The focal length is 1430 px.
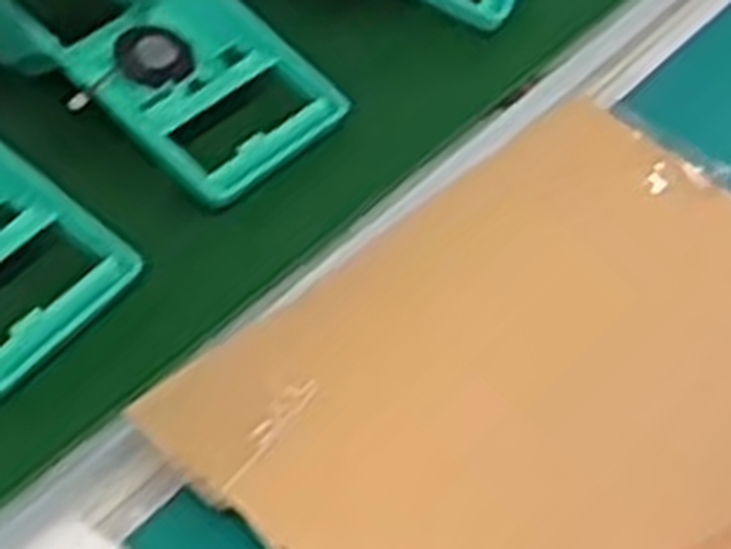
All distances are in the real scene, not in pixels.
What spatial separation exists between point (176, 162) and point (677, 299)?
0.699ft

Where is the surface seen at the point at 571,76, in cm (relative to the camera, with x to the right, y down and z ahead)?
(9.9, -9.4, 67.6)

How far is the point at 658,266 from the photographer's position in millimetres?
554

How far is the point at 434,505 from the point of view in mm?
493

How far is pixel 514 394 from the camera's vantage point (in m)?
0.523

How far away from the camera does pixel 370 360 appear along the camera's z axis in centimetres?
52.2

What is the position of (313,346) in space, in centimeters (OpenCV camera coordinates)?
(-1.8, 2.5, 51.8)

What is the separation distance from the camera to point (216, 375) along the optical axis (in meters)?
0.502

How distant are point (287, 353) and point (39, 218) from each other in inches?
4.83

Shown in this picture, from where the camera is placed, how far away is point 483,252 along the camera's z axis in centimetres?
55.0

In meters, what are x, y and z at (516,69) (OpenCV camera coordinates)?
(0.075, -0.102, 0.705)

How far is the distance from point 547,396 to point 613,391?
0.084 ft

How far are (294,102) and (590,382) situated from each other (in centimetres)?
20.0

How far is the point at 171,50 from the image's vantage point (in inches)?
25.25

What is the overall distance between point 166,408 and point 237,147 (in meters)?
0.156

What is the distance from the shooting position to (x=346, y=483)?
0.489m

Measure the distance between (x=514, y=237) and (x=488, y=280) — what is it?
0.87 inches

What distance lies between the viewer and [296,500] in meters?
0.479
